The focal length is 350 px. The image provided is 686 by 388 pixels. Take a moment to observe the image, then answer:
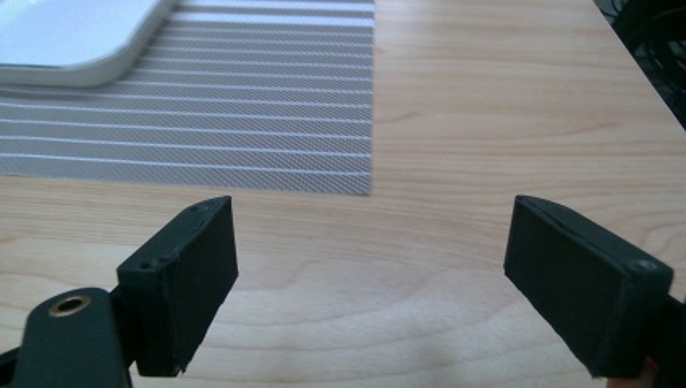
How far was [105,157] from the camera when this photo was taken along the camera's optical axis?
18.5 cm

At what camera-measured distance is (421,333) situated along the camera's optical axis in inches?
5.26

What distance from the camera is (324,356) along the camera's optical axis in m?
0.13

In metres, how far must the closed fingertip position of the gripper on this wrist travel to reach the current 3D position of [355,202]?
0.06

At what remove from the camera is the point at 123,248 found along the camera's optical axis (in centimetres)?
15.4

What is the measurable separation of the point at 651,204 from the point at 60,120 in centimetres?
31.6

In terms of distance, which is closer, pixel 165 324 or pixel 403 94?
pixel 165 324

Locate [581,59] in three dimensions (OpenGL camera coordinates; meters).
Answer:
(0.162, 0.091, -0.236)

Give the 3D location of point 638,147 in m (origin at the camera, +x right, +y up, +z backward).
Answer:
(0.161, 0.025, -0.189)

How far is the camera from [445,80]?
22.2 cm

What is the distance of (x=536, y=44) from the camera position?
24.5cm

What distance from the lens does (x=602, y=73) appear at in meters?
0.23

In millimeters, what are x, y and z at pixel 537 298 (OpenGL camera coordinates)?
(47, -25, -83)

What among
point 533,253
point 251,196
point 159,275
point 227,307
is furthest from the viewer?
point 251,196

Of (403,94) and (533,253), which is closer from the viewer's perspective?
(533,253)

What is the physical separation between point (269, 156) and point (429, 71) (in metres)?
0.12

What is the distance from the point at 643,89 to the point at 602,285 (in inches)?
8.77

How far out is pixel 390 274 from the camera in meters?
0.15

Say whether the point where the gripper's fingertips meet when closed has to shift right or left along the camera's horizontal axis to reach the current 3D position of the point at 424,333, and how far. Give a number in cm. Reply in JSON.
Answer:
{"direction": "right", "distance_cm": 2.3}

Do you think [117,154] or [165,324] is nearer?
[165,324]

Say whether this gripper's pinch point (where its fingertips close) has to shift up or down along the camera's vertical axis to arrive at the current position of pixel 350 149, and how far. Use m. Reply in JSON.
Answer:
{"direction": "up", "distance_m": 0.030}

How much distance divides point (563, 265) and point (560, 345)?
78 millimetres

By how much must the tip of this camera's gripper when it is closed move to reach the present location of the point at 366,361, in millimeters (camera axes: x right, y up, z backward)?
(0, -55, -16)

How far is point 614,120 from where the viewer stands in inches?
7.95

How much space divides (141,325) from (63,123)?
0.633 feet

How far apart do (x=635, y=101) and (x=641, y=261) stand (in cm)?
20.6

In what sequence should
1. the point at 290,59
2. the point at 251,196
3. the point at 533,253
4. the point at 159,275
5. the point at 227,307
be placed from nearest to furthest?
the point at 159,275 < the point at 533,253 < the point at 227,307 < the point at 251,196 < the point at 290,59
